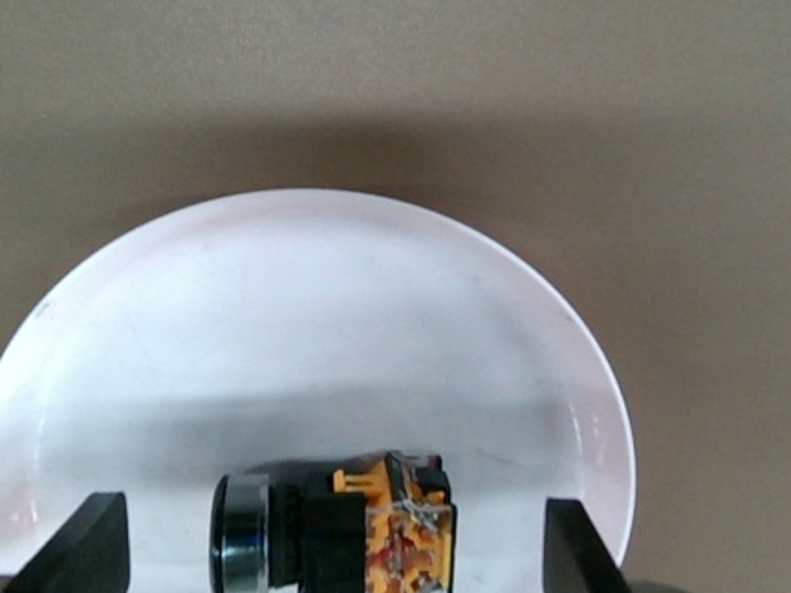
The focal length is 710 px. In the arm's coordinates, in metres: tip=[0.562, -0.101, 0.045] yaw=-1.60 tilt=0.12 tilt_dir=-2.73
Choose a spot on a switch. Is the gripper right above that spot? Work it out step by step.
Switch: pixel (330, 539)
Going straight down, the gripper lands at: (342, 422)
Gap right in the picture ≈ -0.003 m
Gap up in the picture ≈ -0.021 m
Picture right, in the arm's axes = (cos(yaw), sin(yaw)) = (cos(-1.60), sin(-1.60)) = (-0.029, -1.000)
Picture up, in the arm's axes = (-sin(yaw), cos(yaw)) = (1.000, -0.029)
Move = gap right × picture right + gap up × picture up = -0.003 × (-0.029, -1.000) + (-0.021) × (1.000, -0.029) = (-0.021, 0.004) m
Goal = tip + move = (0.562, -0.101) + (-0.021, 0.004) = (0.541, -0.097) m
Length of the move = √((-0.021)² + 0.004²) = 0.021 m
Lined up (within 0.02 m)? 0.021 ≥ 0.02, so no
